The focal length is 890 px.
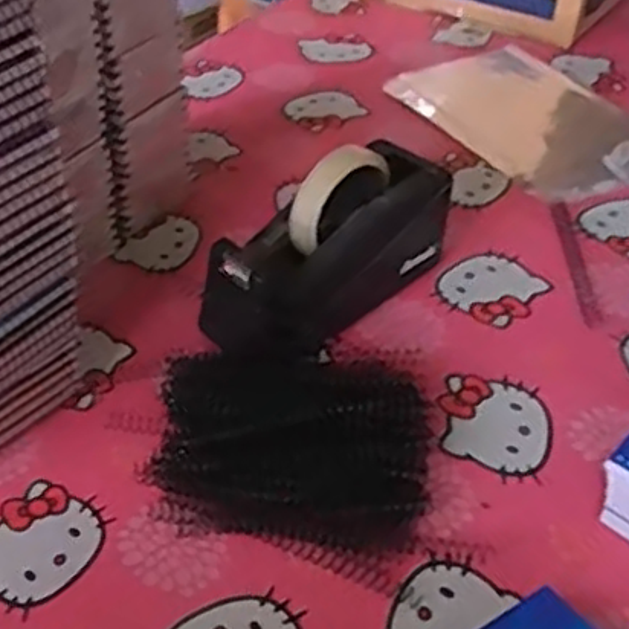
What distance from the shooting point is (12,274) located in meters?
0.52

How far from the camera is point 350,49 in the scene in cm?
107.3

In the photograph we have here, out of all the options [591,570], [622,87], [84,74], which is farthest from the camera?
[622,87]

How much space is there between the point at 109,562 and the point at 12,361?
0.466 ft

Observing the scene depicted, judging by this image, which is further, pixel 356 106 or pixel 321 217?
pixel 356 106

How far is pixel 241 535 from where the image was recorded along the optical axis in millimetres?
563

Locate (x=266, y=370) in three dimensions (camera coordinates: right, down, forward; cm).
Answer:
(-3.4, 3.7, 61.1)

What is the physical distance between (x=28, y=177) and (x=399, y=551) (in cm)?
31.4

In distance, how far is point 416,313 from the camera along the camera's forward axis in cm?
73.2

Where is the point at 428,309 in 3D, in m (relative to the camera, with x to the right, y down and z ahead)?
(0.087, -0.005, 0.738)

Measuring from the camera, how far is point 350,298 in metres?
0.69

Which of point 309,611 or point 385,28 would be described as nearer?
point 309,611

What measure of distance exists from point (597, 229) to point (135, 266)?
1.309 ft

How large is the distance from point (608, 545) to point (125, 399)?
31.6cm

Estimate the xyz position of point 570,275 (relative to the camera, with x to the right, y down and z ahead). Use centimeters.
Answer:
(20.2, -3.3, 77.3)

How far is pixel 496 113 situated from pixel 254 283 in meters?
0.52

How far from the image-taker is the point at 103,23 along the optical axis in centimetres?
64.4

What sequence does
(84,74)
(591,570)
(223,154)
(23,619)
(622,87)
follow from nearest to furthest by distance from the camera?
1. (23,619)
2. (591,570)
3. (84,74)
4. (223,154)
5. (622,87)

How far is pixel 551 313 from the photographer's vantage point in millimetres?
742

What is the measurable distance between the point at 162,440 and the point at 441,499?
7.19 inches

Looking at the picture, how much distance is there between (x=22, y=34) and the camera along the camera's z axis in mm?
452

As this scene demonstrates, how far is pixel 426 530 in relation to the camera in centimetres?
57.4

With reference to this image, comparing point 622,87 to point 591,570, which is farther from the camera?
point 622,87
